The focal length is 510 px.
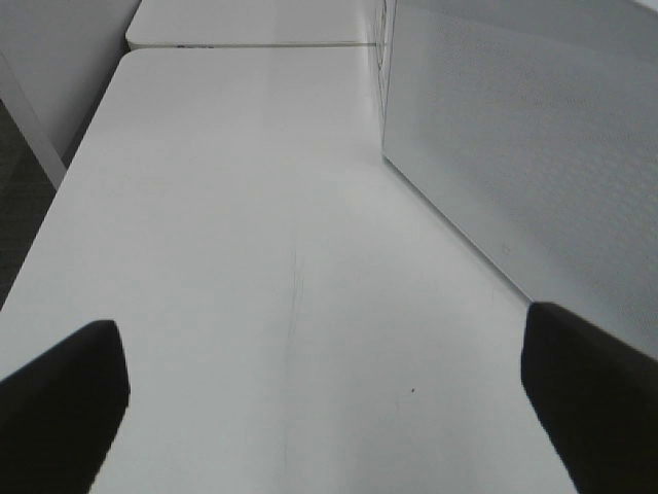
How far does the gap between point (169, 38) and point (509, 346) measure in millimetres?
598

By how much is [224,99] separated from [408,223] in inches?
11.42

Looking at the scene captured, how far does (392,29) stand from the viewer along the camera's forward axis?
44.6 centimetres

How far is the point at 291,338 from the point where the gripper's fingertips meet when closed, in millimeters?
305

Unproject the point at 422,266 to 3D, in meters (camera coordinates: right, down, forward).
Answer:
(0.087, 0.038, 0.462)

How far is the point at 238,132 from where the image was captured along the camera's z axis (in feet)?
1.927

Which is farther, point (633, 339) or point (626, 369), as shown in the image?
point (633, 339)

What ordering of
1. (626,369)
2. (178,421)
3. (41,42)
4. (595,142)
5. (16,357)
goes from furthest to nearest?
(41,42) > (16,357) > (178,421) > (595,142) > (626,369)

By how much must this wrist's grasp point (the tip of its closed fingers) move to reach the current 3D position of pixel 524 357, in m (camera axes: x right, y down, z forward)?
(0.047, 0.000, 0.001)

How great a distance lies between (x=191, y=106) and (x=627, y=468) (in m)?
0.606

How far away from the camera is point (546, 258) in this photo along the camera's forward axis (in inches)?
15.43

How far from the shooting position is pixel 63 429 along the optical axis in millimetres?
95

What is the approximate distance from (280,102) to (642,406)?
580 millimetres

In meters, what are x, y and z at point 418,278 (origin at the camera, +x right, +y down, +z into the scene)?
(0.082, 0.048, 0.453)

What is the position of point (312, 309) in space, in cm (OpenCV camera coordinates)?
(-1.3, 7.3, 43.5)

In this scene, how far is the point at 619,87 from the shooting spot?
28.3cm

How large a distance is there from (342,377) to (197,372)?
4.49 inches

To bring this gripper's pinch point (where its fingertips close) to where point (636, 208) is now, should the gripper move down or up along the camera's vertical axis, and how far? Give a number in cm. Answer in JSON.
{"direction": "up", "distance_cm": 4.1}

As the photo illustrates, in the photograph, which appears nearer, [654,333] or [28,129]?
[654,333]

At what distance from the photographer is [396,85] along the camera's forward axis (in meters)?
0.471

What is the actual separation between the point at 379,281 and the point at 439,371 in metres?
0.093

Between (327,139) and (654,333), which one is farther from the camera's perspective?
(327,139)

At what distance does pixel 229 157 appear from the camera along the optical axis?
0.560 metres

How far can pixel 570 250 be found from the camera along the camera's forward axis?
1.199ft

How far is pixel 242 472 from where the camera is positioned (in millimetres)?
353

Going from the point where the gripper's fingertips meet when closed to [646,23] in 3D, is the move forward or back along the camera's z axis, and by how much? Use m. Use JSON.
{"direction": "forward", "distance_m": 0.134}

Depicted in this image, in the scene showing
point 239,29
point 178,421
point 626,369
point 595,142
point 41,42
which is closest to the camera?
point 626,369
